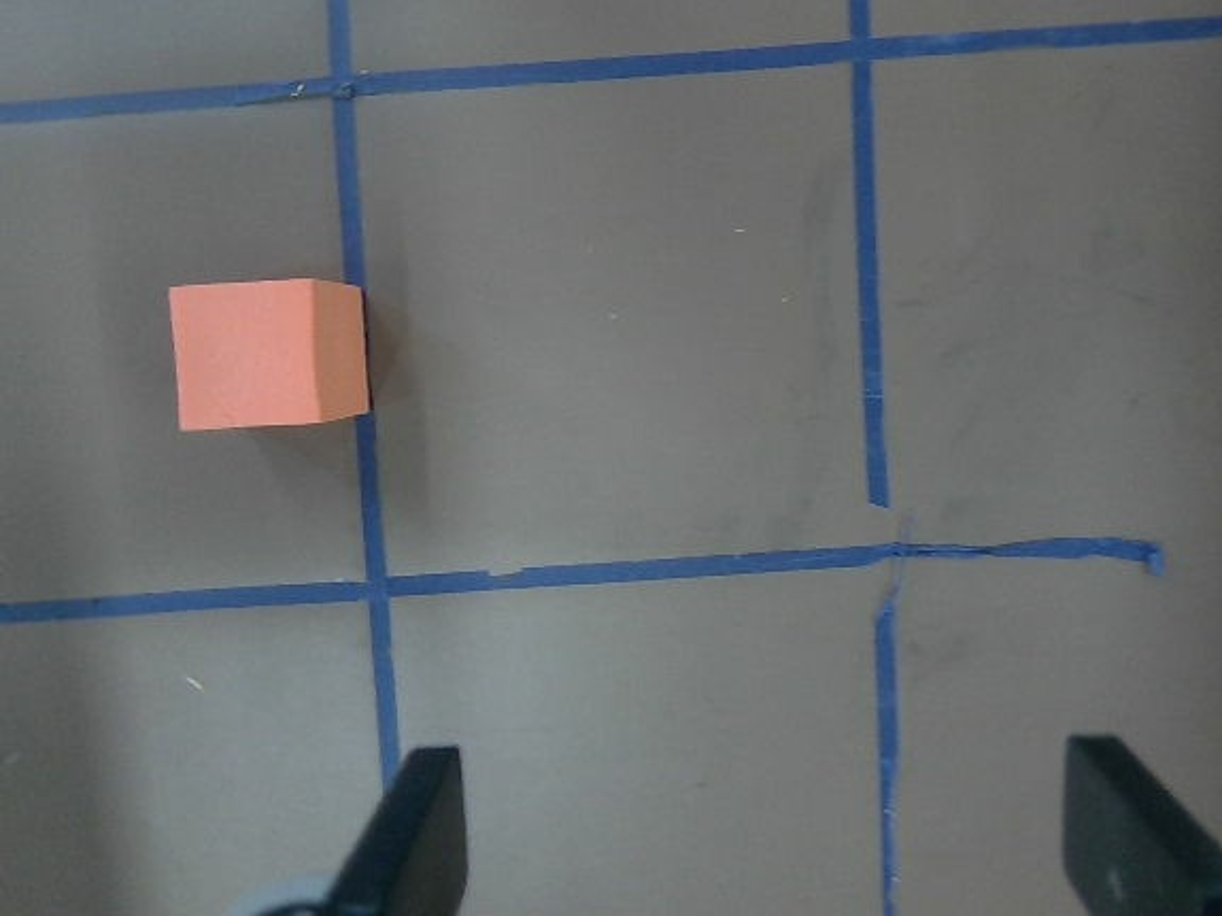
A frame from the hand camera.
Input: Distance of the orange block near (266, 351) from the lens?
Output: Close to 41.0 centimetres.
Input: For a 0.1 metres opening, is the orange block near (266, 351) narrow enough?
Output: Yes.
